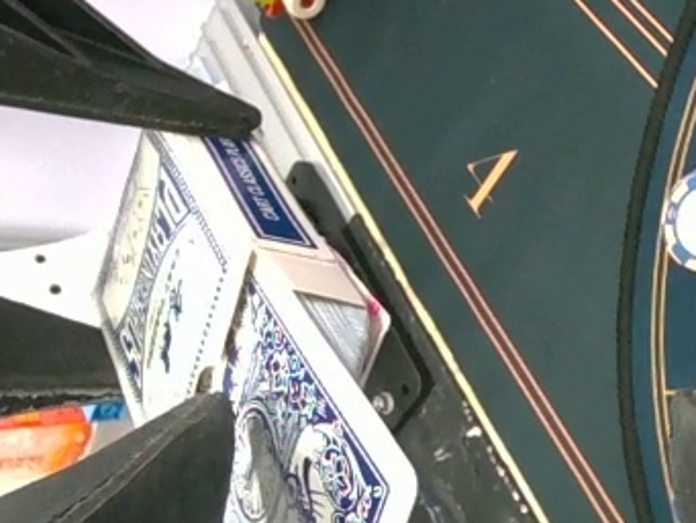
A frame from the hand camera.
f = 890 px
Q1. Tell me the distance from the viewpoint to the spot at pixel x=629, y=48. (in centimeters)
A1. 40.3 cm

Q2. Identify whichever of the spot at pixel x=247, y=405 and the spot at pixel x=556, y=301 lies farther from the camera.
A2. the spot at pixel x=556, y=301

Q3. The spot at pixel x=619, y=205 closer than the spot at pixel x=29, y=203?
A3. yes

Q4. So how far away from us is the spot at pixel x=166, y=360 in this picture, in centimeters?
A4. 19.3 cm

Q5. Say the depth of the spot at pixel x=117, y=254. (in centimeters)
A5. 23.1 cm

